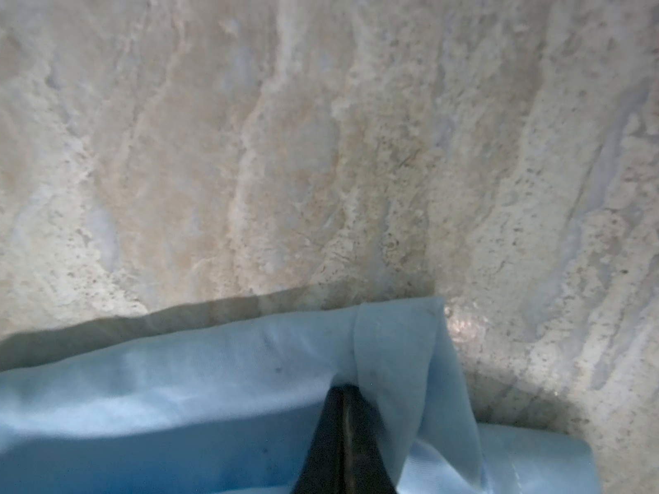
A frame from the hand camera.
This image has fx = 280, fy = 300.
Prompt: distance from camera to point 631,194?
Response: About 6.9cm.

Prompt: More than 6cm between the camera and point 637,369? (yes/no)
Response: Yes.

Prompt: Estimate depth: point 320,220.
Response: About 8.1cm.

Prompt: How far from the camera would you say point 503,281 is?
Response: About 7.9cm.

